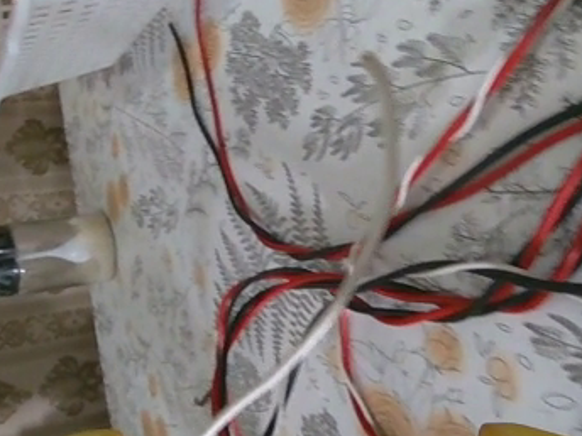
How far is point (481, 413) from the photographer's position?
8.71 inches

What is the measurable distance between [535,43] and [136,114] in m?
0.370

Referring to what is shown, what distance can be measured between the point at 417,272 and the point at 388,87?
0.069m

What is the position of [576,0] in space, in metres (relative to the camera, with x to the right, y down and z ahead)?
(0.075, -0.057, 0.172)

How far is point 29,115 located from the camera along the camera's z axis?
2.565 ft

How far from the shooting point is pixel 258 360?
368 mm

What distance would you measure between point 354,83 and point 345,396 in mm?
136

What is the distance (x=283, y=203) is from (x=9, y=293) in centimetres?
34.9

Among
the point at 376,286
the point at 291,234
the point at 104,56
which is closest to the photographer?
the point at 376,286

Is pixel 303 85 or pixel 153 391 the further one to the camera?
pixel 153 391

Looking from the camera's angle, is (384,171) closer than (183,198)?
Yes

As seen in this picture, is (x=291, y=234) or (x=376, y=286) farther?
(x=291, y=234)

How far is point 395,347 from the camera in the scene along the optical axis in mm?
258

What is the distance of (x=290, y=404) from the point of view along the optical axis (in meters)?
0.342

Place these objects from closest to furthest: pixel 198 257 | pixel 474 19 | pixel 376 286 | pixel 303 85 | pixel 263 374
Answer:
pixel 474 19
pixel 376 286
pixel 303 85
pixel 263 374
pixel 198 257

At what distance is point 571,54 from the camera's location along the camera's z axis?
0.577 ft

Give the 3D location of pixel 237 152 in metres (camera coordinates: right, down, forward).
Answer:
(-0.029, -0.035, 0.358)

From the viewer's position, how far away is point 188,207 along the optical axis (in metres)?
0.430

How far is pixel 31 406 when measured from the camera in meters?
0.739

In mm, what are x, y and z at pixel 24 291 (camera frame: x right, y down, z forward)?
(-231, 64, 574)

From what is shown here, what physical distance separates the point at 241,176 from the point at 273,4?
9.4cm

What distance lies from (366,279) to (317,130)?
0.228 feet

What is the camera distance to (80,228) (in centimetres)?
59.8
